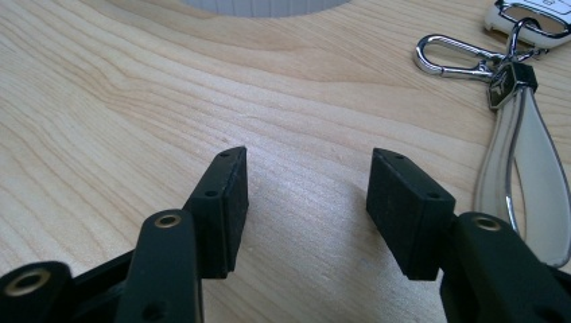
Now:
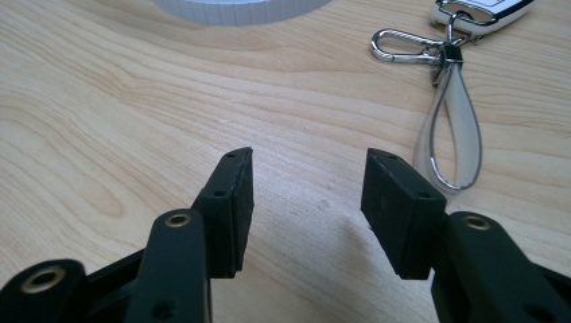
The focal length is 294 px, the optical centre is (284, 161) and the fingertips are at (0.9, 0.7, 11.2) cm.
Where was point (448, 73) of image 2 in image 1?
[518, 98]
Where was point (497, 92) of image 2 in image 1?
[567, 122]
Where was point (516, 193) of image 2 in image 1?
out of view
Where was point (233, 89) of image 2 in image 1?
[248, 99]
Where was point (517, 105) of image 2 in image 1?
out of view
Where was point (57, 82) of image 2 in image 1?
[29, 77]
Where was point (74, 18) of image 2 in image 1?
out of view
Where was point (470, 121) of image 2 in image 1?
[549, 165]
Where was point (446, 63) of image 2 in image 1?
[516, 86]
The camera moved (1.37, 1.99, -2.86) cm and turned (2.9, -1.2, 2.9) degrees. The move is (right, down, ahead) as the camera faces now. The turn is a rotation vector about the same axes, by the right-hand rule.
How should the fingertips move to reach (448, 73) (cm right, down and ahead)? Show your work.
Match in image 1: (518, 98)
Lens distortion: small
Corrected for the turn = (518, 98) rotated by (-2.9, 1.2, -2.9) degrees = (523, 101)
Disparity in x = 523 - 448 = 75 px
Pixels from centre = 523 - 284 = 239 px
Depth = (focal length × move right - pixels from centre × move ahead) / disparity = (294 × 1.37 - 239 × (-2.86)) / 75 = (402.78 - (-683.54)) / 75 = 1086.32 / 75 = 14.5 cm
Right of the camera = (x - centre x) × depth / focal length = (448 - 284) × 14.5 / 294 = 8.1 cm
Down from the camera = (y - centre y) × depth / focal length = (73 - 161) × 14.5 / 294 = -4.3 cm
Offset = (right, down, depth) - fingertips = (8.1, -4.3, 14.5) - (0.9, 0.7, 11.2) = (7.2, -5.0, 3.3) cm
Between the fingers? no
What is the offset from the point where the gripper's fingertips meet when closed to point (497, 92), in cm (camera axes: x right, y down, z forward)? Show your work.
Match in image 1: (567, 122)
Lens distortion: small
Corrected for the turn = (567, 122) rotated by (-2.9, 1.2, -2.9) degrees = (575, 122)
Disparity in x = 575 - 497 = 78 px
Pixels from centre = 575 - 284 = 291 px
Depth = (focal length × move right - pixels from centre × move ahead) / disparity = (294 × 1.37 - 291 × (-2.86)) / 78 = (402.78 - (-832.26)) / 78 = 1235.04 / 78 = 15.8 cm
Right of the camera = (x - centre x) × depth / focal length = (497 - 284) × 15.8 / 294 = 11.4 cm
Down from the camera = (y - centre y) × depth / focal length = (92 - 161) × 15.8 / 294 = -3.7 cm
Offset = (right, down, depth) - fingertips = (11.4, -3.7, 15.8) - (0.9, 0.7, 11.2) = (10.5, -4.4, 4.6) cm
Between the fingers? no
